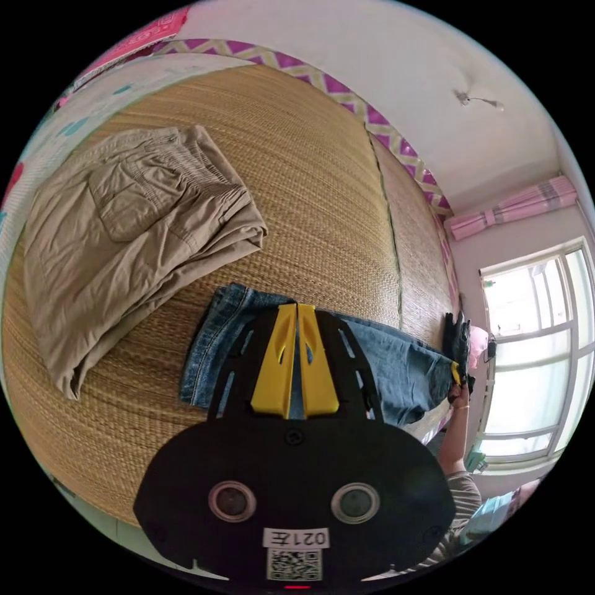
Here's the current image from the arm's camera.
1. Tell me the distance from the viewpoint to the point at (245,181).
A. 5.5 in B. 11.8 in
B
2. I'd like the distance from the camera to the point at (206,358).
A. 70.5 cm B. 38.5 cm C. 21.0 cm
C
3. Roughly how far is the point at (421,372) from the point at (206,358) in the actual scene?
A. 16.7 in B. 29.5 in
B
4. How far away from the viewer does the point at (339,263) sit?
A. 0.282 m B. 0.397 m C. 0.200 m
B
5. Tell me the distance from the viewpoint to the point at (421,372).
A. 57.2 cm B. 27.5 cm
A
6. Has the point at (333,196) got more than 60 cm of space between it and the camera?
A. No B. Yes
A
